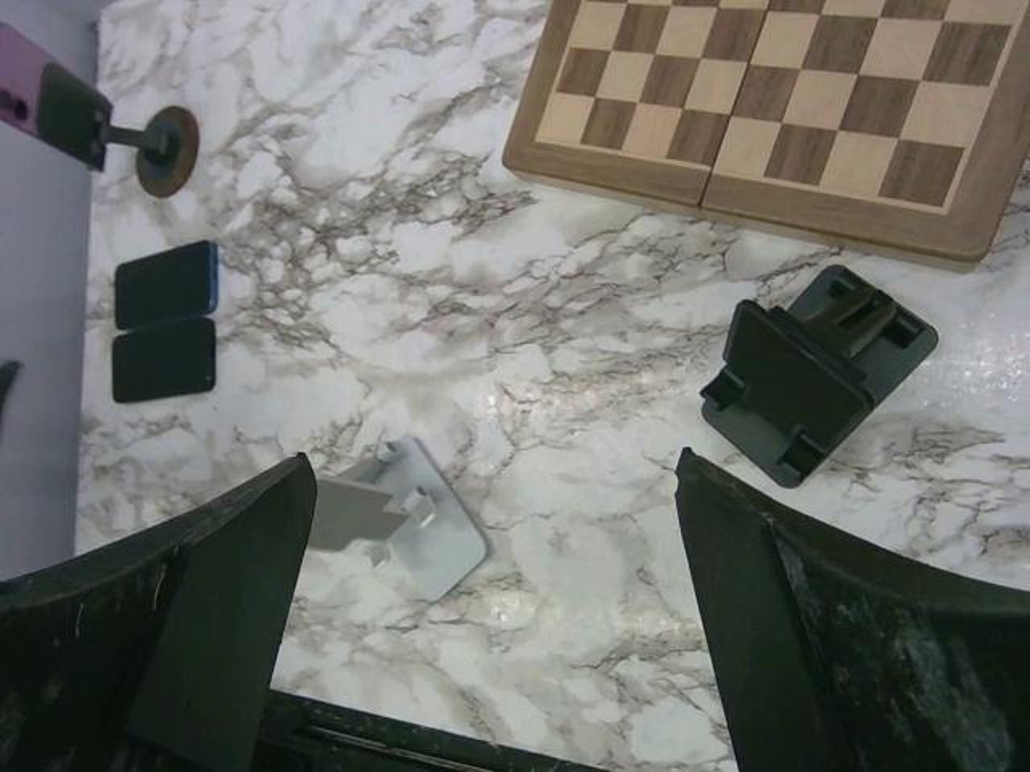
Question: If the camera had to face the chessboard at (x=845, y=121) squarely, which way would it rotate, left or right?
Answer: Right

Question: Rotate the picture 90 degrees anticlockwise: which edge, top or bottom, is the chessboard at (x=845, y=121) now closer to?
Answer: Top

Question: A hand reaching in from which edge of the photo is less likely to knock the black phone stand at (x=813, y=365), left or right?
Answer: Left

